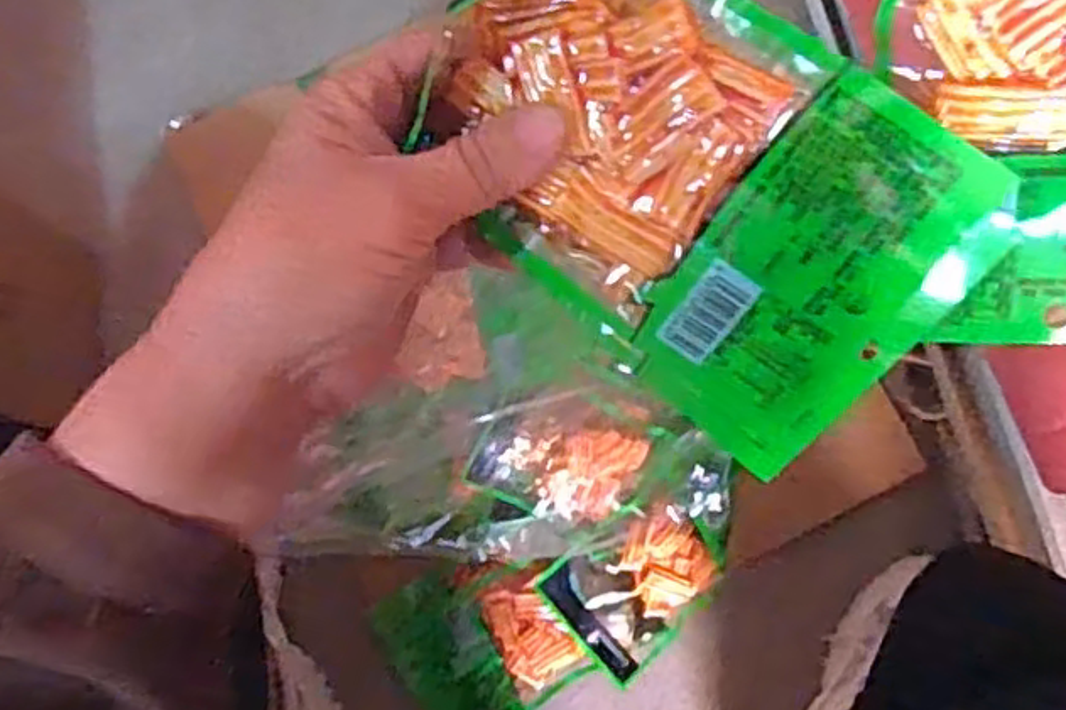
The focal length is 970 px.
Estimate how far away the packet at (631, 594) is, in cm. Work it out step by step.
Endpoints: (570, 632), (699, 520)
Real size: about 12.0 cm
Size in pixels = sqrt((699 - 570)^2 + (632 - 520)^2) = 171 px
Distance from the camera = focal length * real size / size in pixels = 970 * 12.0 / 171 = 68.1 cm
